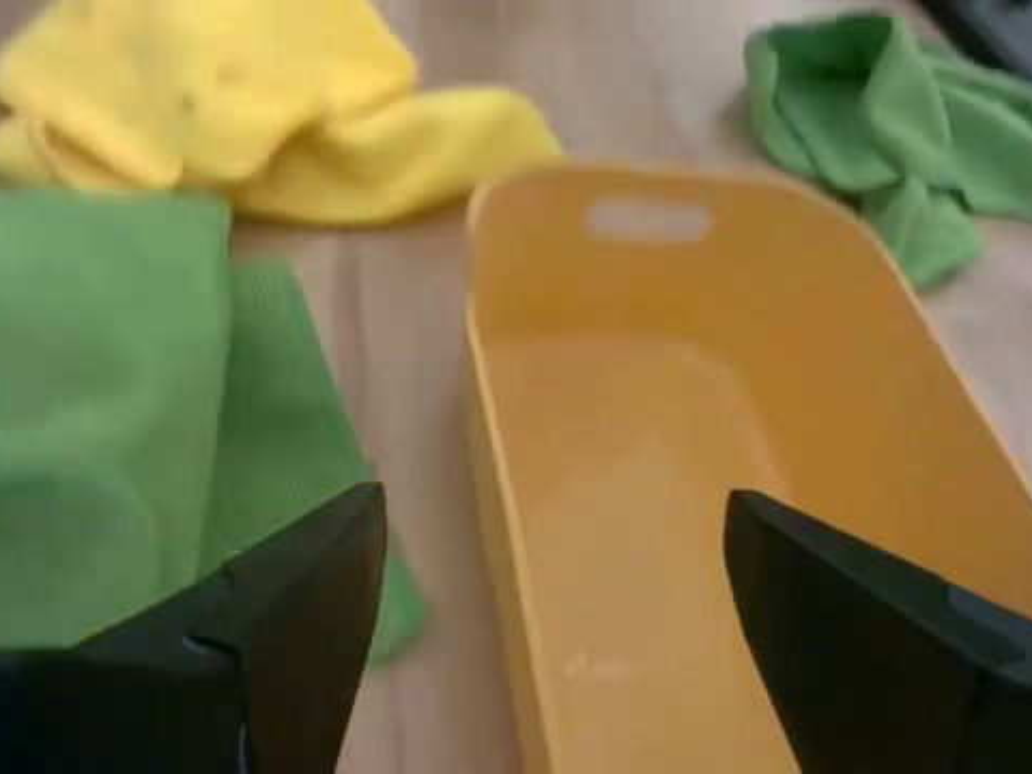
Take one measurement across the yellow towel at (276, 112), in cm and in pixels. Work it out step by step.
True span: about 20.2 cm
Edges: (11, 112), (536, 112)
Span in the image = 536 - 11 = 525 px
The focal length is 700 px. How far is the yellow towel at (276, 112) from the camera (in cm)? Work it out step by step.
Distance from the camera = focal length * true span / span in the image = 700 * 20.2 / 525 = 26.9 cm
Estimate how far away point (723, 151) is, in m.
0.382
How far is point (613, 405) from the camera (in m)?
0.258
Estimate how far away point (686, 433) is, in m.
0.259
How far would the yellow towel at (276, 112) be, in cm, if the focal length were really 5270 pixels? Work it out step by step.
Distance from the camera = focal length * true span / span in the image = 5270 * 20.2 / 525 = 202.8 cm
